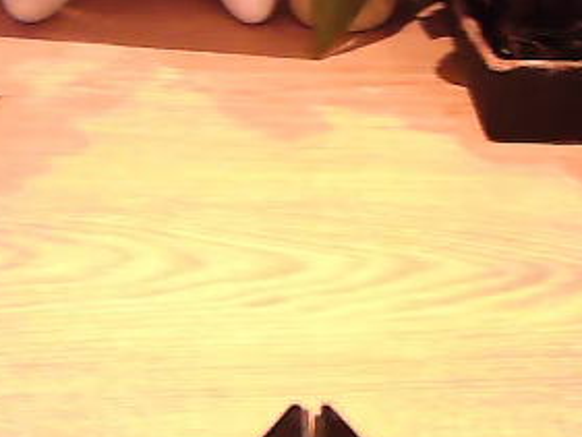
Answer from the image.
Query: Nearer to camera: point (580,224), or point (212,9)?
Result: point (580,224)
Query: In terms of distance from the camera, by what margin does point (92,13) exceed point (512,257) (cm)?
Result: about 19.6 cm
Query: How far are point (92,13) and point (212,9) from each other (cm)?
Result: about 7.2 cm
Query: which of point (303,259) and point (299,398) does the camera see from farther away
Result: point (303,259)
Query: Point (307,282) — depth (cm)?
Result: about 35.8 cm
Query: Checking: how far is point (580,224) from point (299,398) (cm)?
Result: about 15.4 cm
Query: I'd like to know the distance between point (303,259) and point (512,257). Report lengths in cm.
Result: about 8.3 cm
